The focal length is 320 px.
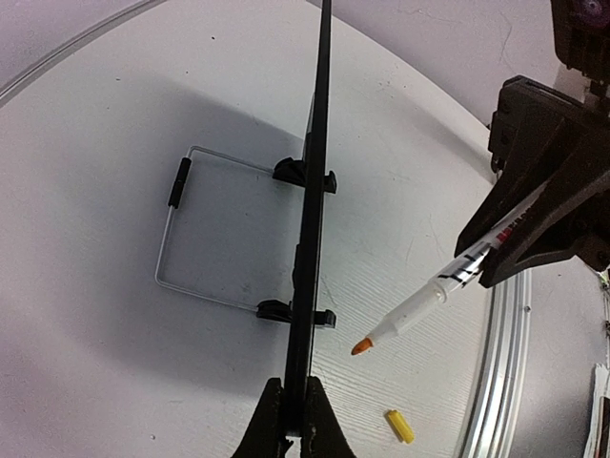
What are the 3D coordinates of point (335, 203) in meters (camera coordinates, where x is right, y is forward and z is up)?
(0.046, 0.381, 0.023)

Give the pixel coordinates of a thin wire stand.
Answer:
(182, 234)

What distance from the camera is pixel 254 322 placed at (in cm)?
28.8

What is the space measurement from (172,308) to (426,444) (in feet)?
1.013

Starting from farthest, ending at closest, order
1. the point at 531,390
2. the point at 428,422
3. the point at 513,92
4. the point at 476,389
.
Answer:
the point at 531,390, the point at 476,389, the point at 428,422, the point at 513,92

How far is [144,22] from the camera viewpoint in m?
0.408

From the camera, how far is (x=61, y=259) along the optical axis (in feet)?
0.798

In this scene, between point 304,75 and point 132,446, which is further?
point 304,75

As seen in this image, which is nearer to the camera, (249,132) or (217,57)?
(249,132)

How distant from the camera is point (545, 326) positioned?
428 mm

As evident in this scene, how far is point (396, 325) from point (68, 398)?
27.0 centimetres

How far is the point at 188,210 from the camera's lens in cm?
31.1

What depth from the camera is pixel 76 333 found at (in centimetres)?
22.4

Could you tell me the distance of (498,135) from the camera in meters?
0.148

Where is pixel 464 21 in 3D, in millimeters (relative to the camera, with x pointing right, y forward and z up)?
(347, 522, 417)

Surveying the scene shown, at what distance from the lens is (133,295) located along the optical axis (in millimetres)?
258

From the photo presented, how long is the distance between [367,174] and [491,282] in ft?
1.091

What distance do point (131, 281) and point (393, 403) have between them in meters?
0.288
